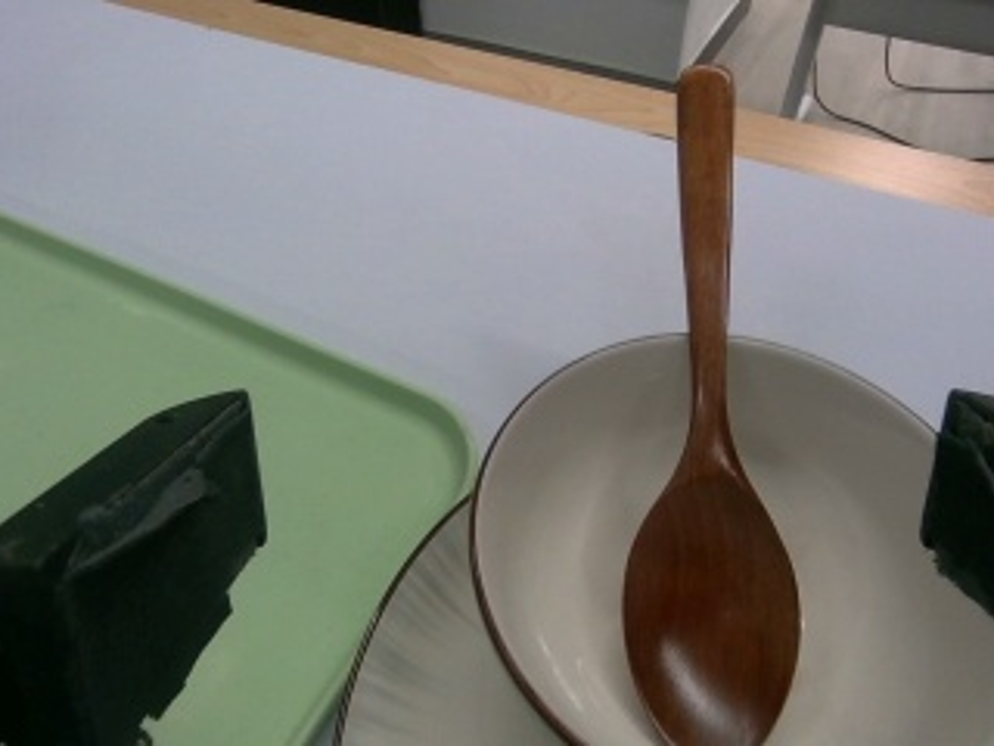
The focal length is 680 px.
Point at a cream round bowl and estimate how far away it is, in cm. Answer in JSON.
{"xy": [911, 676], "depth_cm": 15.5}
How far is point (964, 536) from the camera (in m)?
0.080
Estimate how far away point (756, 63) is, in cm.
190.7
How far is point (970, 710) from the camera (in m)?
0.133
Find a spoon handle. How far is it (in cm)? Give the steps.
Location: (706, 97)
Edge pixels: (705, 66), (705, 449)
Apparent size = 449 - 66 = 383 px
True size ≈ 11.0 cm
Distance from the camera = focal length · true size / apparent size = 680 · 11.0 / 383 = 19.5 cm
